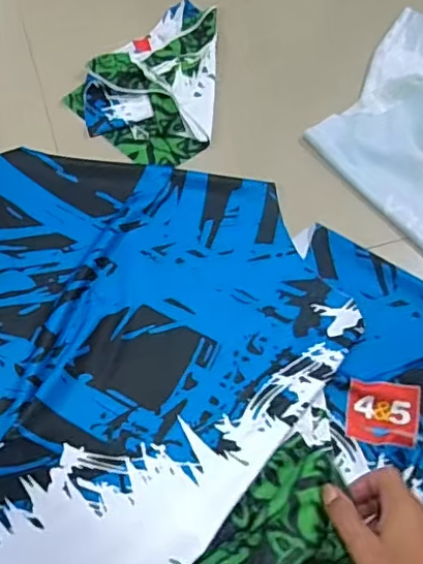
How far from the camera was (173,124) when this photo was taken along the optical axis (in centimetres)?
75.7

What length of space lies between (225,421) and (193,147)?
0.34 m

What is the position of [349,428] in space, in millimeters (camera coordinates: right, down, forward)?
(144, 153, 660)

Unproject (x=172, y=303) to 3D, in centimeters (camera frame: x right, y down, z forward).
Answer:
(-4.6, 2.3, 68.1)

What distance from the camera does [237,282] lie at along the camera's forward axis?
0.70 m

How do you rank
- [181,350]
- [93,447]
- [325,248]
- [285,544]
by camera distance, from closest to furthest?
[285,544], [93,447], [181,350], [325,248]

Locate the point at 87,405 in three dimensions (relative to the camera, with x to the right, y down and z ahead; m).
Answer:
(-0.129, 0.127, 0.618)

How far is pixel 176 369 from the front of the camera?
0.65m

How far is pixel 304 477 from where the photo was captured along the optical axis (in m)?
0.59

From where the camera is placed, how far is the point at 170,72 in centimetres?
77.2

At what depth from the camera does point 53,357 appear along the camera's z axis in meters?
0.63

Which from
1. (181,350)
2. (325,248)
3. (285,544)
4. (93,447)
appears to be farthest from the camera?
(325,248)

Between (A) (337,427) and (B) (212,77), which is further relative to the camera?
(B) (212,77)

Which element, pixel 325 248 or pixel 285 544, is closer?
pixel 285 544

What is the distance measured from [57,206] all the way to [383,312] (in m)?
0.41

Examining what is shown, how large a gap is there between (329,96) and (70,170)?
392 millimetres

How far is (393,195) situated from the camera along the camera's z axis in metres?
0.78

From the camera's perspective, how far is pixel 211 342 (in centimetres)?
66.9

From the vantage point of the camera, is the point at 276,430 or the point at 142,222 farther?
the point at 142,222

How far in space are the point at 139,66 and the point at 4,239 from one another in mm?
289

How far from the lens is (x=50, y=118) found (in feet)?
2.45

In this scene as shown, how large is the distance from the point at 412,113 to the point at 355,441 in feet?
1.42

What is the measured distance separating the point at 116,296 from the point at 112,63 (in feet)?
1.08
